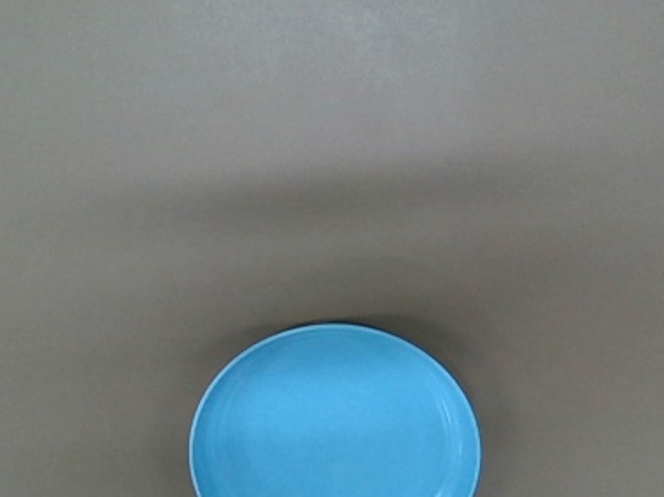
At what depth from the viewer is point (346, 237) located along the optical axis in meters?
0.443

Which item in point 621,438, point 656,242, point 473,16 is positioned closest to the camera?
point 473,16

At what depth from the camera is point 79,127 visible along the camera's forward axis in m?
0.431

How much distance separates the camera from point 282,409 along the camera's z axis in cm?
46.5

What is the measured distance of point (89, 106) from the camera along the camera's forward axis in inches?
16.86

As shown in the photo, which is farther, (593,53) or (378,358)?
(378,358)

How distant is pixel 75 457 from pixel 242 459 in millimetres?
123

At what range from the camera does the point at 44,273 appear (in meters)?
0.453

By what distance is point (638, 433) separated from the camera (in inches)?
18.49

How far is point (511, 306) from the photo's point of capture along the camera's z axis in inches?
17.75

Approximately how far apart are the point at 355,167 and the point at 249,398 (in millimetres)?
173

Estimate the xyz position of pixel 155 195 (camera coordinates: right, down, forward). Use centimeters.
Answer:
(-11.4, -3.4, 44.0)

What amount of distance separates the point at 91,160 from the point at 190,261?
89 mm

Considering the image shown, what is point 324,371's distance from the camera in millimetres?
458

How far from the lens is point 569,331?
454 mm

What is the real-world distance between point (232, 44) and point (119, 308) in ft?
0.621

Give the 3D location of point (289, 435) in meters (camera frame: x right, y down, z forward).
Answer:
(-0.030, 0.131, 0.469)

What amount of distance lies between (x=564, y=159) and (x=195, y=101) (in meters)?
0.236

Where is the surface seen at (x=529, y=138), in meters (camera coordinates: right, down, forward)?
(0.125, -0.070, 0.426)

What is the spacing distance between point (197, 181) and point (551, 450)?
0.311 meters

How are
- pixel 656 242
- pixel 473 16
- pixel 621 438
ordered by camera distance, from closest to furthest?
pixel 473 16 → pixel 656 242 → pixel 621 438

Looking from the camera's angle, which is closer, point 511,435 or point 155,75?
point 155,75

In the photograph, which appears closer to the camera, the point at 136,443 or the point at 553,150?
the point at 553,150
